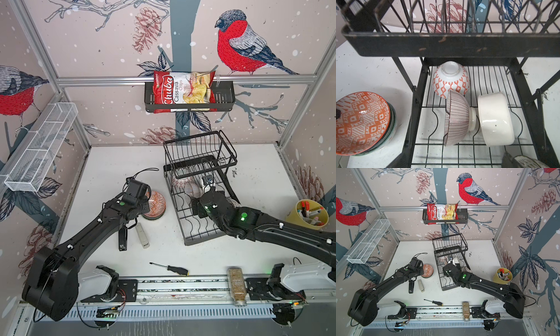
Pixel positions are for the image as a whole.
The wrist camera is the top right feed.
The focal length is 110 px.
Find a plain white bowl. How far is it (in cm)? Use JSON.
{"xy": [495, 119], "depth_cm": 19.6}
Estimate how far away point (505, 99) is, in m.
0.208
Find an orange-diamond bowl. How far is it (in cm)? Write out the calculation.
Pixel: (451, 79)
Edge pixels: (432, 82), (468, 75)
Span in the image = √((468 - 432)² + (82 - 75)²) = 37 px
Physical span ≈ 10.4 cm
Distance = focal length · physical span / span in the image = 110 · 10.4 / 37 = 30.9 cm
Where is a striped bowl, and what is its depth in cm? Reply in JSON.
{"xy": [457, 118], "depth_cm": 19.4}
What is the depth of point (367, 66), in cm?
41.5
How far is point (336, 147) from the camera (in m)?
0.204
